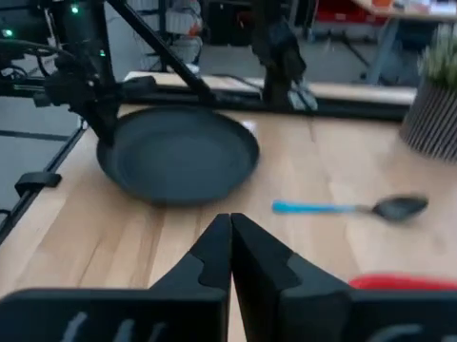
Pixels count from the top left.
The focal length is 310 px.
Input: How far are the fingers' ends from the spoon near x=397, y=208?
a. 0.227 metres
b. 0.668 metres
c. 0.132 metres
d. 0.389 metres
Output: d
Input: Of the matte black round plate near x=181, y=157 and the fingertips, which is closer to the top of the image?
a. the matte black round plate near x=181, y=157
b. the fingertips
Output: a
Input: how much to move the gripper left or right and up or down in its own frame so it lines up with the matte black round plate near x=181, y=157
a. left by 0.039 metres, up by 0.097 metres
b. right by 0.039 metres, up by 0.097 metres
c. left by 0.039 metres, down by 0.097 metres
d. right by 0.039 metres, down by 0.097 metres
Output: c
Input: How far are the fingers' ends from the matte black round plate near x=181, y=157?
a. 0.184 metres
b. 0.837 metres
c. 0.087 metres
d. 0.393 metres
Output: d
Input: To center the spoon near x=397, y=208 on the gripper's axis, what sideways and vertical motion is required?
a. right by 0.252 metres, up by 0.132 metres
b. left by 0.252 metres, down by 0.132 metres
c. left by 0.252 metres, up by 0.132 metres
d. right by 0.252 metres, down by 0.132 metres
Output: d
